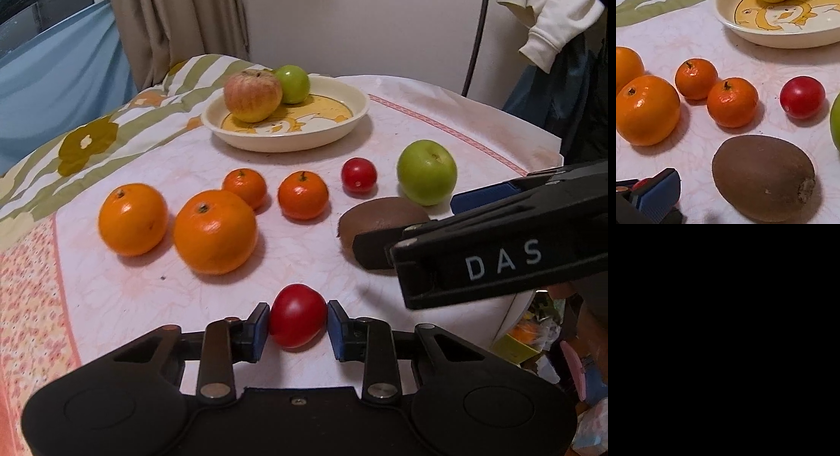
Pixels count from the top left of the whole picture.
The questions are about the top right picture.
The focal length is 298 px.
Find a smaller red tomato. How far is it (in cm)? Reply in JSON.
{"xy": [802, 96], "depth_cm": 20.5}
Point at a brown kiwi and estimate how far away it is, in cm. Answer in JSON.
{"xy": [764, 177], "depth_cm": 13.9}
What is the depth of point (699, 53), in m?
0.306
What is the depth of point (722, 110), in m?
0.215
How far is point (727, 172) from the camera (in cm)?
14.2
